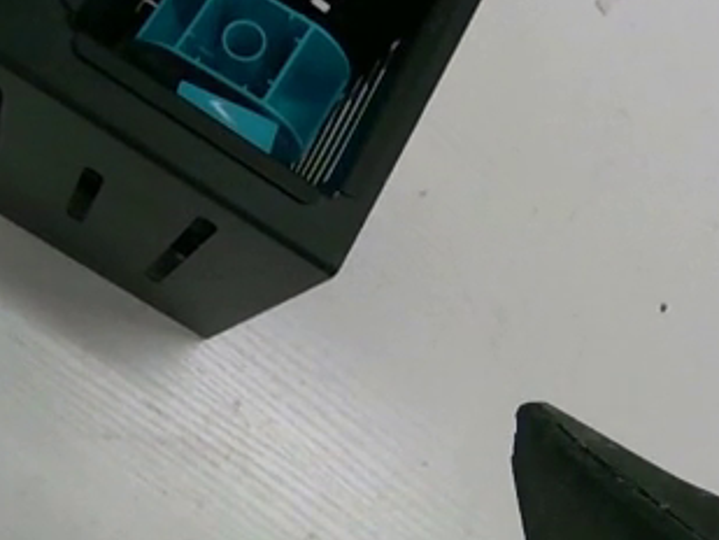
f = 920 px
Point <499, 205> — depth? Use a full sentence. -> Looking through the camera, point <499, 205> is about 40.5 cm away.
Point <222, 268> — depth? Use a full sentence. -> Looking through the camera, point <222, 268> is about 25.9 cm away.
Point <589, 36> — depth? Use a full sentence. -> Looking through the camera, point <589, 36> is about 44.4 cm away.
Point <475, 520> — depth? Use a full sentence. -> Looking through the camera, point <475, 520> is about 37.0 cm away.
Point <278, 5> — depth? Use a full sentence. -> Looking through the camera, point <278, 5> is about 27.4 cm away.
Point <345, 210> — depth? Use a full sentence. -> Looking through the camera, point <345, 210> is about 22.8 cm away.
